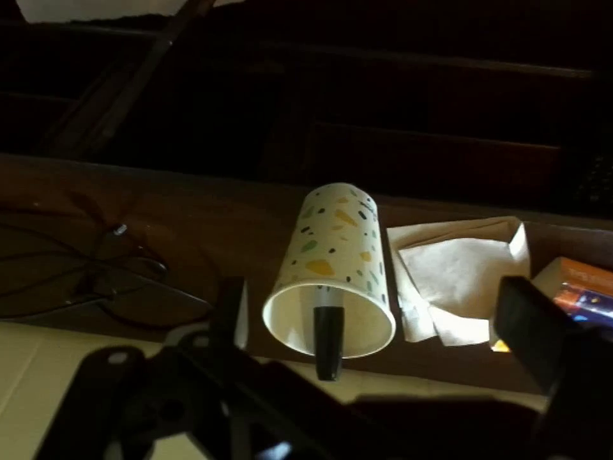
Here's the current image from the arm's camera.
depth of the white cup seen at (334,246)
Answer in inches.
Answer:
12.0 inches.
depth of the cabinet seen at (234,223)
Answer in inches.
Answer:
16.5 inches.
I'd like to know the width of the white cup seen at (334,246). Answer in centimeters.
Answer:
7.7 centimeters.
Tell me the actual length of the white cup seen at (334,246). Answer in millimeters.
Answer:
137 millimeters.
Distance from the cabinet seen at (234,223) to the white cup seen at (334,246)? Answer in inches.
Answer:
5.5 inches.
